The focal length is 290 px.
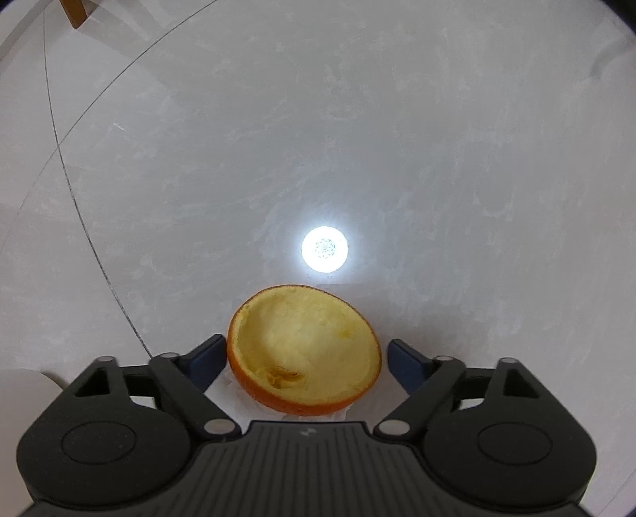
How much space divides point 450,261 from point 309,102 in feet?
0.516

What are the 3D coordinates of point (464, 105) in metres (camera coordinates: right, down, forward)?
(0.124, -0.131, 0.184)

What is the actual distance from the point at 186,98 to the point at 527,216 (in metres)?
0.302

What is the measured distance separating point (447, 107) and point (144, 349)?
1.014 feet

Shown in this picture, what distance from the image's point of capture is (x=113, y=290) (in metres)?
0.216

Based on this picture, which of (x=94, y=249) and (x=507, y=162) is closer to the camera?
(x=507, y=162)

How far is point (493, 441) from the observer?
1.78 inches

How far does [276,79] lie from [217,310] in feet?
0.626

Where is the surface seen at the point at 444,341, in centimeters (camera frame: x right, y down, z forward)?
(9.2, 4.9, 18.1)

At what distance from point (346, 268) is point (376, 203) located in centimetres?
4.9

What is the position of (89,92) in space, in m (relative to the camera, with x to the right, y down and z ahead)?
(-0.283, -0.229, 0.245)

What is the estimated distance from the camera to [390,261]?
190mm

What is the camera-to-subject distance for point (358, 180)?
0.194 m

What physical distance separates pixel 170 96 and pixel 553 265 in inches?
14.22

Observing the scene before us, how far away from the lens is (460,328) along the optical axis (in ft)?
0.591

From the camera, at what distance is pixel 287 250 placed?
0.199 m

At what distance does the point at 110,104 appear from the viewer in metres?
0.233

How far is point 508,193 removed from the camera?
0.178 meters

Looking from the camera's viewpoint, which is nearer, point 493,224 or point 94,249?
point 493,224

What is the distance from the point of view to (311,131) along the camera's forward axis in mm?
200
